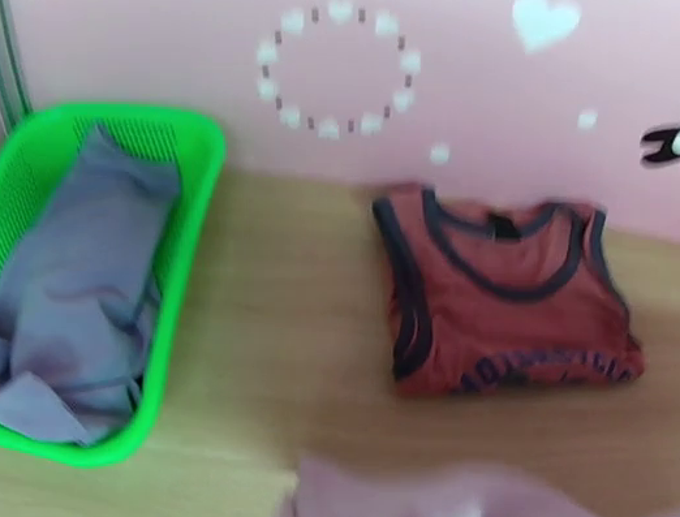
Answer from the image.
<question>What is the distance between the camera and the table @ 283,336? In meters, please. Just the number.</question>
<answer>0.537</answer>
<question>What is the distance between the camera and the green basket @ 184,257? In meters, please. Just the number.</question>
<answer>0.457</answer>
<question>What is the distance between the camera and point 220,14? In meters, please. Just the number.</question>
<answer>0.475</answer>
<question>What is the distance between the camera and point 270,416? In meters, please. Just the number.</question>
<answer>0.490</answer>
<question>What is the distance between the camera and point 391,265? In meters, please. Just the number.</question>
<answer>0.580</answer>
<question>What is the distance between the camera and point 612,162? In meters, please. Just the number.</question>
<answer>0.598</answer>
